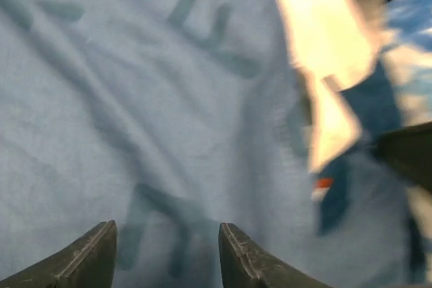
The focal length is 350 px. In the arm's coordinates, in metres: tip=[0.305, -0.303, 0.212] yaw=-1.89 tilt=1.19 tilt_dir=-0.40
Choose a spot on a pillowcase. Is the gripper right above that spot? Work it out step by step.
Pillowcase: pixel (70, 132)
Where the gripper would land: (162, 235)
Gap right in the image: about -0.044 m
Gap up in the image: about 0.042 m
Image right, in the arm's axes = (cos(yaw), sin(yaw)) = (cos(-1.89), sin(-1.89)) = (-0.314, -0.949)
Image up, in the arm's axes = (-sin(yaw), cos(yaw)) = (0.949, -0.314)
Move = gap right * image right + gap up * image up = -0.044 * (-0.314, -0.949) + 0.042 * (0.949, -0.314) = (0.054, 0.029) m
New position = tip + move = (0.305, -0.303) + (0.054, 0.029) = (0.359, -0.274) m
Length of the move = sqrt(0.054^2 + 0.029^2) = 0.061 m
Lined up (within 0.02 m)? 0.061 >= 0.02, so no
